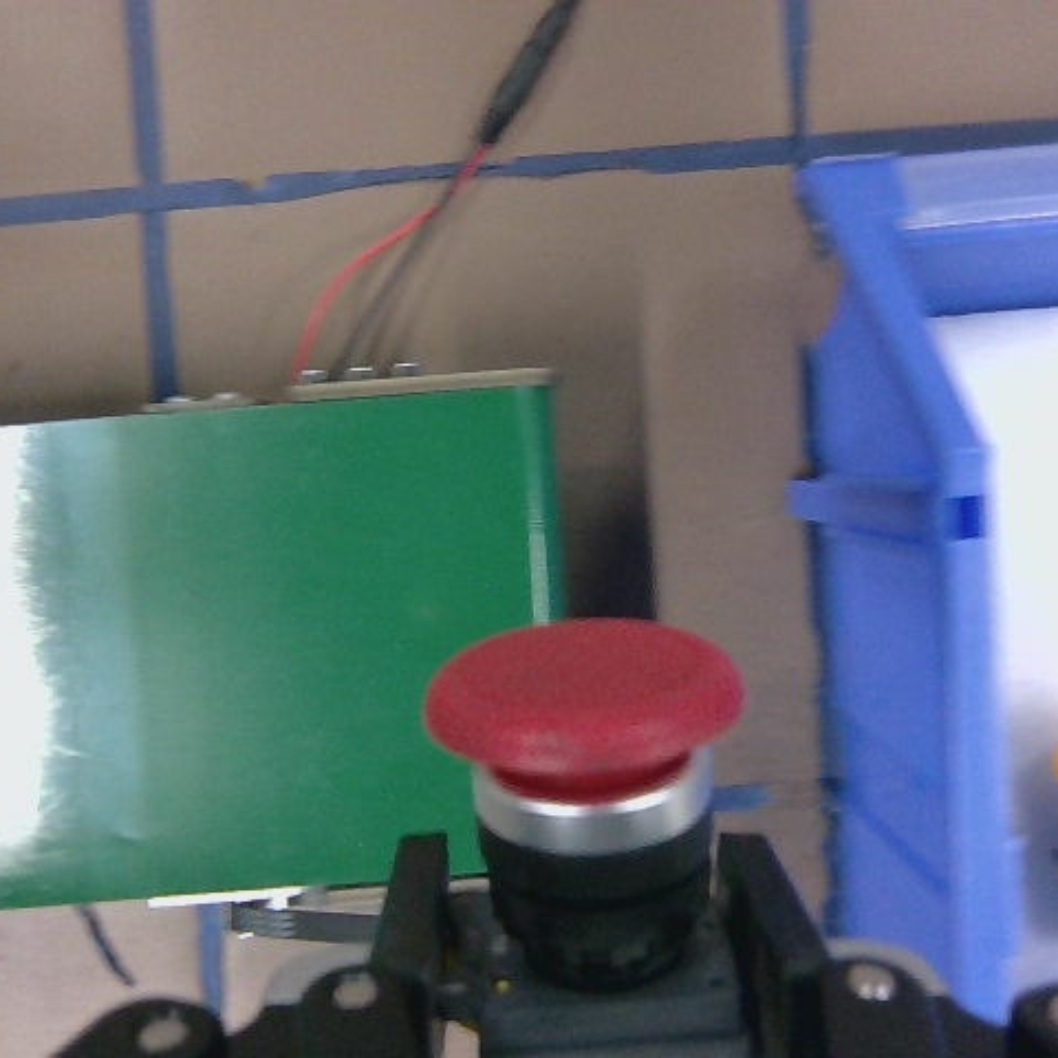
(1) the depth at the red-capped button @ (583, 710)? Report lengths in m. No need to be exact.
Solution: It's roughly 0.12 meters from the lens.
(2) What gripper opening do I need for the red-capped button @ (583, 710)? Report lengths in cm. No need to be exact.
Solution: About 4 centimeters.
